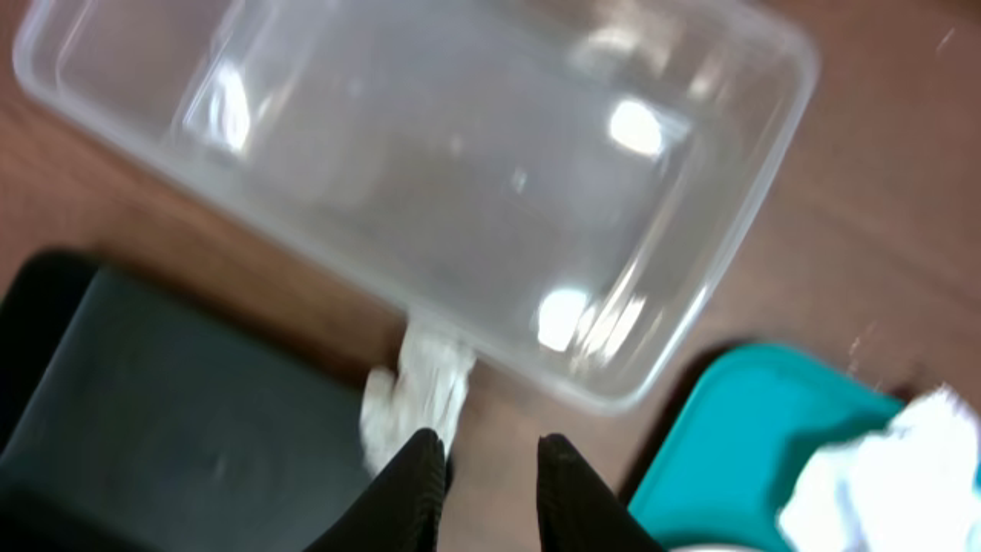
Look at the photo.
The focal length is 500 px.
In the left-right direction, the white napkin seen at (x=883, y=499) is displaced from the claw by 22.4 cm right.
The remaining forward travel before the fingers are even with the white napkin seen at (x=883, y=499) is 12.7 cm.
